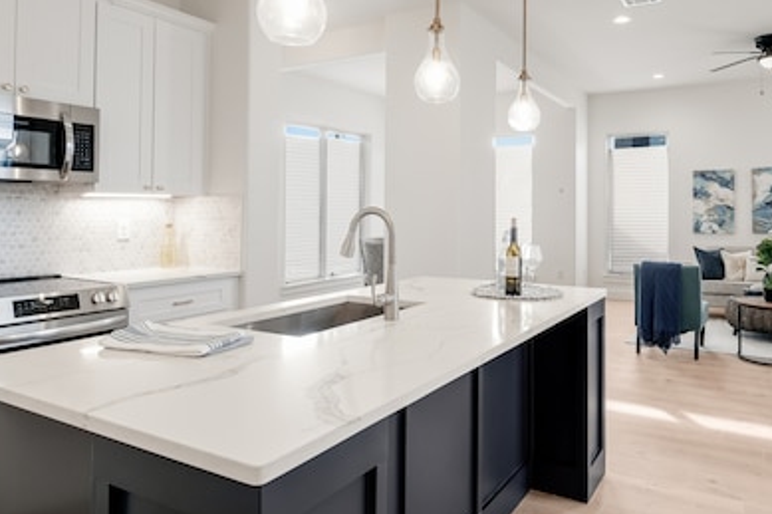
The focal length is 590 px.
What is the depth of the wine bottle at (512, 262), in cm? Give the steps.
Edge pixels: (513, 218), (513, 297)
Real size ~ 34.6 cm
Size in pixels = 297 - 218 = 79 px
Distance from the camera = focal length * real size / size in pixels = 590 * 34.6 / 79 = 258.4 cm
